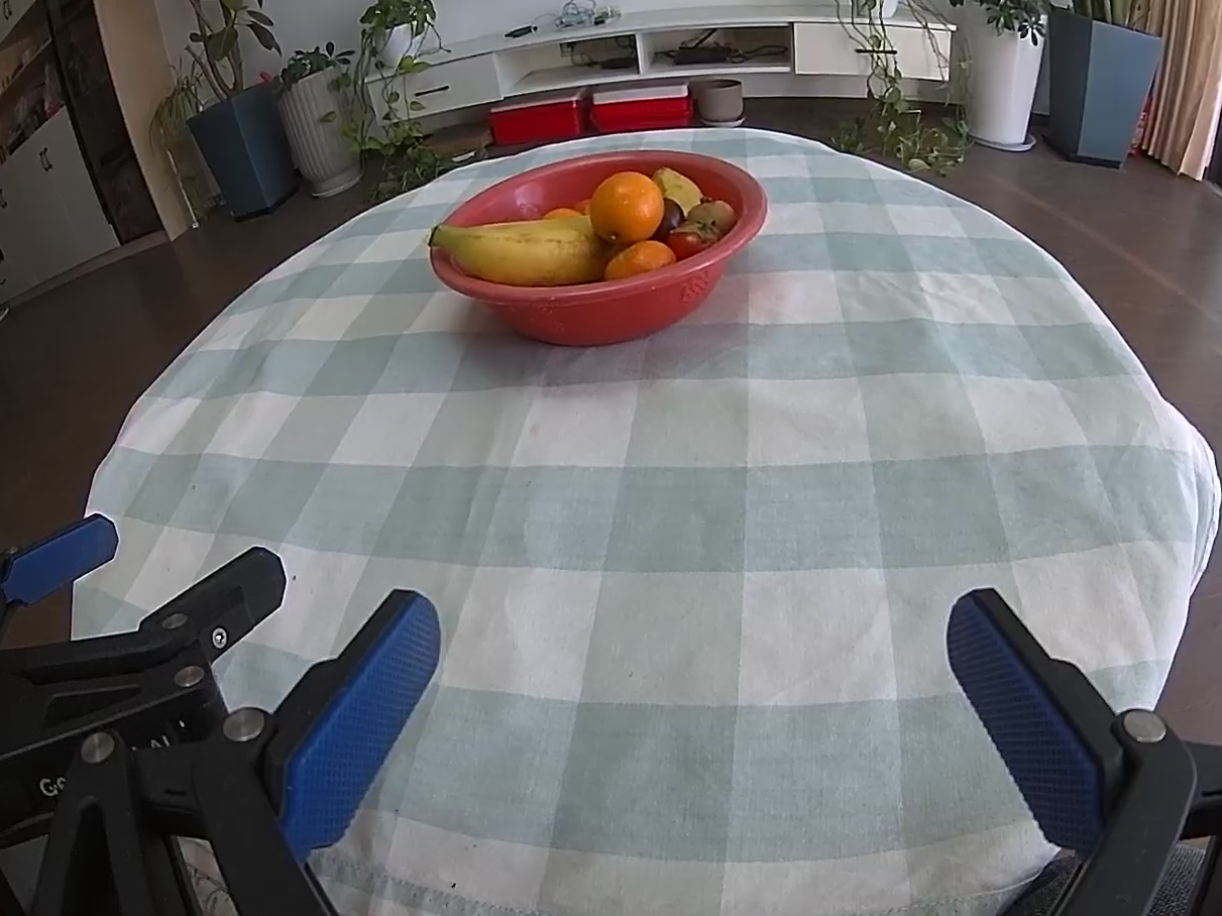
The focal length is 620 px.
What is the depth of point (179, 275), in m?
1.806
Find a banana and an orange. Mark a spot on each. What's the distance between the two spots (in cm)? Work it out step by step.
Banana: pixel (546, 252), depth ≈ 29.3 cm
Orange: pixel (625, 211), depth ≈ 29.8 cm
Offset in the image plane ≈ 4.4 cm
Depth offset = 29.8 − 29.3 = 0.5 cm
Distance = √(offset in the image plane² + depth offset²) = √(4.4² + 0.5²) = 4.4 cm
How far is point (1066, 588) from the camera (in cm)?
20.1
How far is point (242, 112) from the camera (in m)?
1.720
